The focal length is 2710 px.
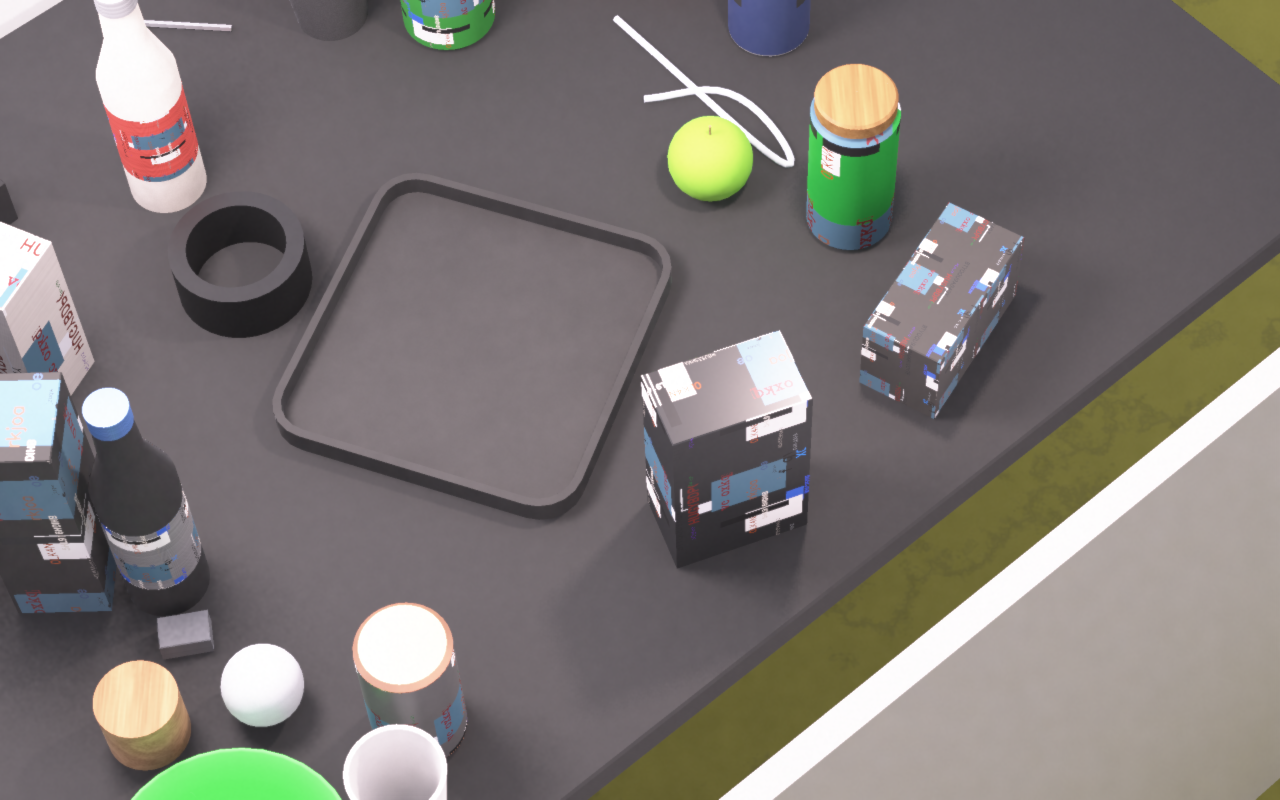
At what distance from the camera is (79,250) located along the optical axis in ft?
6.897

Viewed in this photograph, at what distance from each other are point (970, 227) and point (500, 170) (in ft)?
1.253

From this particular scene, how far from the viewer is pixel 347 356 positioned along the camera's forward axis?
203.9 centimetres

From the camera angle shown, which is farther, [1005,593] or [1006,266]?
[1006,266]

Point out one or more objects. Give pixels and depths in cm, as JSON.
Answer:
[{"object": "cylinder", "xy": [142, 715], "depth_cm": 182.9}, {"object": "ball", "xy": [262, 685], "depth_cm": 183.7}]

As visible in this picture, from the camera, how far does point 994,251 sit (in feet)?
6.510

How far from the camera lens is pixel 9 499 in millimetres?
1797

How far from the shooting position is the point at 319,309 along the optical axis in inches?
80.40

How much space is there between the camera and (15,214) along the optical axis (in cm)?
211.4

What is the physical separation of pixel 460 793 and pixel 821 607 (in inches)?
11.50

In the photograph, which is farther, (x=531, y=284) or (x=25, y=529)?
(x=531, y=284)

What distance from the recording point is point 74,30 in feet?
7.289

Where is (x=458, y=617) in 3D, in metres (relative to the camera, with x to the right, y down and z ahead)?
(-0.129, 0.154, 1.921)

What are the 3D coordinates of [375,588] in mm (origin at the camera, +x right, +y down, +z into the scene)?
(-189, 134, 1935)

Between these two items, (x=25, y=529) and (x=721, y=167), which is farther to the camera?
(x=721, y=167)

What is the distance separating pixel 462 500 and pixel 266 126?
1.268ft

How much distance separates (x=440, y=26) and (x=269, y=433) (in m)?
0.378

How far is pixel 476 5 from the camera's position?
2.162m
